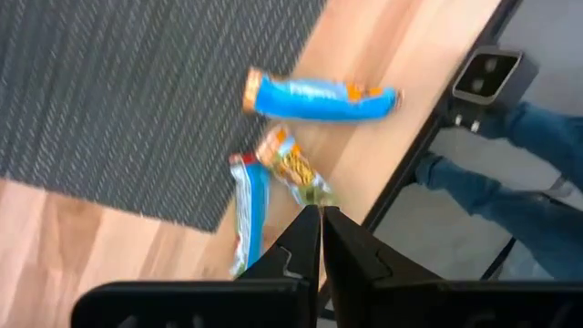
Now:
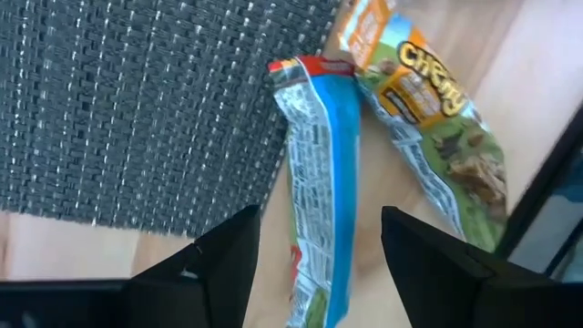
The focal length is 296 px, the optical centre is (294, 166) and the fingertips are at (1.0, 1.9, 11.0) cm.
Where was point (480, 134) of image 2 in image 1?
[323, 192]
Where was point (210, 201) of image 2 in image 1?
[197, 209]
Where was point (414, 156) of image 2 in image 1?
[297, 198]
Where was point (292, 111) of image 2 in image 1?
[237, 179]
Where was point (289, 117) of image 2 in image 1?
[236, 179]
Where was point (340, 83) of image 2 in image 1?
[258, 167]
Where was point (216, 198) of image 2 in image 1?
[200, 207]
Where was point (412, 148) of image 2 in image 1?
[295, 194]
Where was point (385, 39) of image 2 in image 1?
[279, 151]
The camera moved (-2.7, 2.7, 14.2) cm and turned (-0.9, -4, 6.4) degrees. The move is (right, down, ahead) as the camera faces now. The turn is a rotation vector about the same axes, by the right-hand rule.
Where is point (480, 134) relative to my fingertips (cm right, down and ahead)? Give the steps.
In image 1: (323, 192)
Lens distortion: small
With the camera's turn undone = (323, 192) rotated by (0.9, 4, -6.4) degrees = (346, 183)
Disparity in x = 346 − 480 = -134 px
Pixels from centre = 346 − 294 = 52 px
Depth = (focal length × move right − pixels from centre × move ahead) / disparity = (296 × (-2.7) − 52 × 14.2) / (-134) = (-799.2 − 738.4) / (-134) = -1537.6 / (-134) = 11.5 cm
Right of the camera = (x − centre x) × depth / focal length = (480 − 294) × 11.5 / 296 = 7.2 cm
Down from the camera = (y − centre y) × depth / focal length = (134 − 166) × 11.5 / 296 = -1.2 cm
From the fingertips = (right, down, depth) − fingertips = (7.2, -1.2, 11.5) − (1.0, 1.9, 11.0) = (6.2, -3.1, 0.5) cm
Between the fingers? no
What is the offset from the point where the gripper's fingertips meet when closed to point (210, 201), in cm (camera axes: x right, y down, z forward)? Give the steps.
In image 1: (197, 209)
Lens distortion: small
With the camera's turn undone = (197, 209) rotated by (0.9, 4, -6.4) degrees = (225, 213)
Disparity in x = 225 − 210 = 15 px
Pixels from centre = 225 − 294 = -69 px
Depth = (focal length × move right − pixels from centre × move ahead) / disparity = (296 × (-2.7) − (-69) × 14.2) / 15 = (-799.2 − (-979.8)) / 15 = 180.6 / 15 = 12.0 cm
Right of the camera = (x − centre x) × depth / focal length = (210 − 294) × 12.0 / 296 = -3.4 cm
Down from the camera = (y − centre y) × depth / focal length = (201 − 166) × 12.0 / 296 = 1.4 cm
From the fingertips = (right, down, depth) − fingertips = (-3.4, 1.4, 12.0) − (1.0, 1.9, 11.0) = (-4.4, -0.5, 1.0) cm
Between the fingers? maybe
